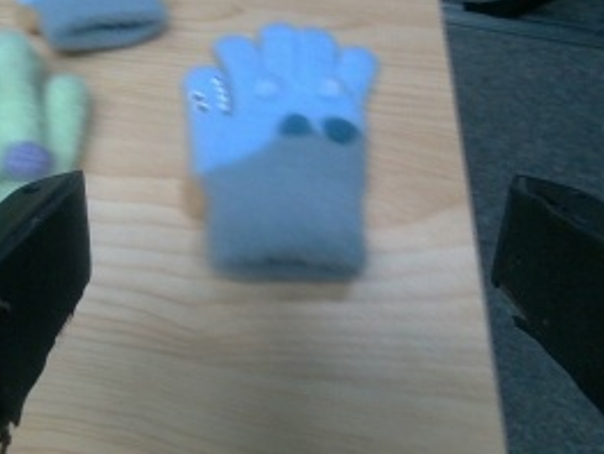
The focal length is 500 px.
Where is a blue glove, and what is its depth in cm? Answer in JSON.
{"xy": [277, 153], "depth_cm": 19.7}
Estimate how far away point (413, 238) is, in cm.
19.2
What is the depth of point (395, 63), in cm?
24.6
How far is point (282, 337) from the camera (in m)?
0.170
